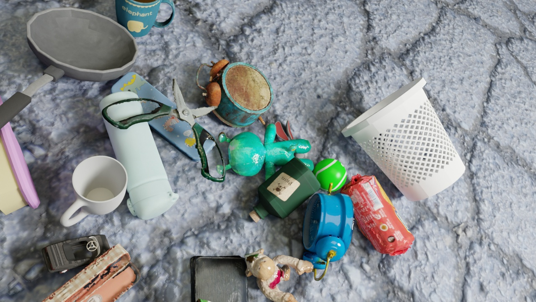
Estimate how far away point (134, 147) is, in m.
0.59
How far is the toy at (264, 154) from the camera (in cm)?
71.6
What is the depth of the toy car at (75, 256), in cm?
53.7
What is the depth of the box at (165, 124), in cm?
69.9
